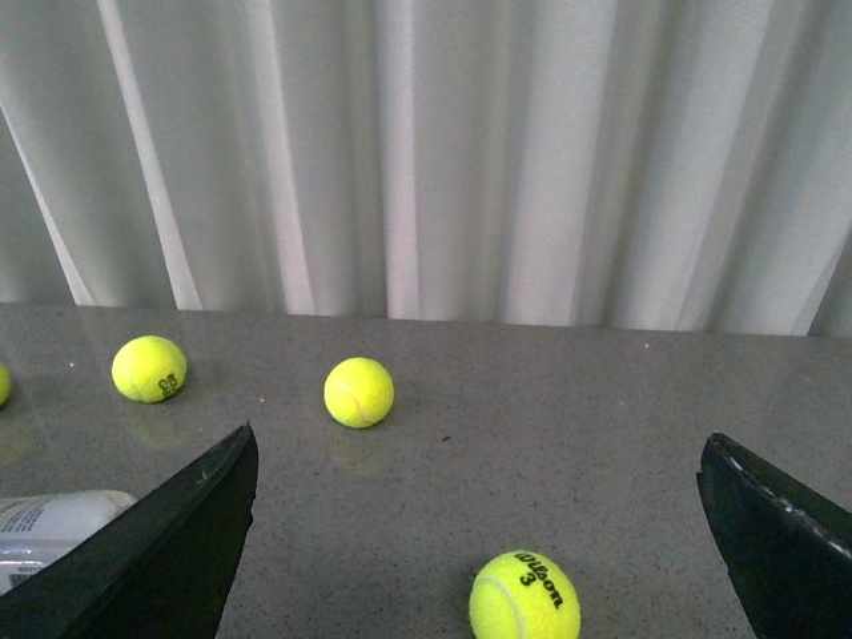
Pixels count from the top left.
With respect to the gripper tips, the lateral displacement of the can near [52, 526] is 248 millimetres left.
Measured along the approach axis, the fingertips are short of the can near [52, 526] by 150 millimetres.
The TCP, moving up or down in the tool frame to center on the can near [52, 526], needs to go 210 millimetres down.
